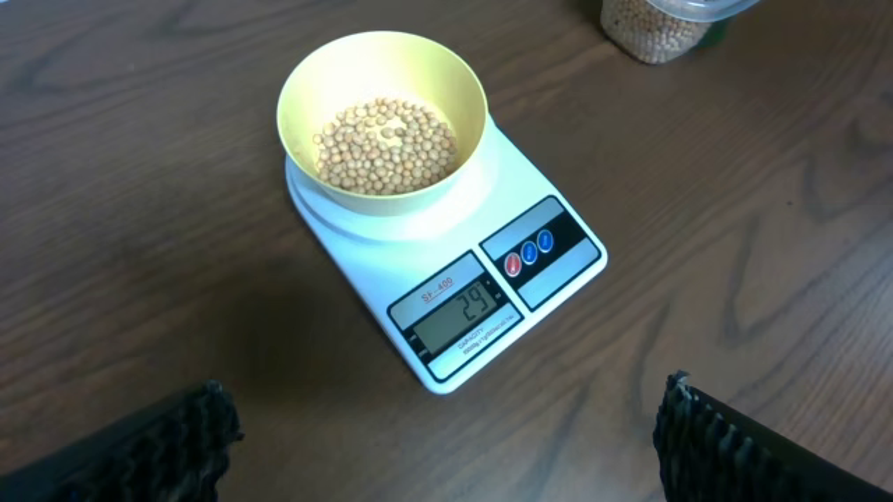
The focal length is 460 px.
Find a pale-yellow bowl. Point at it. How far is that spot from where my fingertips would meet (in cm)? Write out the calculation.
Where the fingertips would meet: pixel (445, 412), depth: about 9.5 cm
Pale-yellow bowl: pixel (373, 64), depth: about 29.1 cm
Forward = object depth - fingertip depth = 29.1 - 9.5 = 19.6 cm
Right of the fingertips: about -4.9 cm
Down from the fingertips: about -15.4 cm
Straight-line distance = sqrt(forward^2 + right^2 + down^2) = sqrt(19.6^2 + (-4.9)^2 + (-15.4)^2) = 25.4 cm
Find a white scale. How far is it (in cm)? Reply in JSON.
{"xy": [461, 269], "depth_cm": 28.6}
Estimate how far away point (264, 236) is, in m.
0.308
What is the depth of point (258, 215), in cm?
31.4
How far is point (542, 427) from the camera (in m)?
0.271
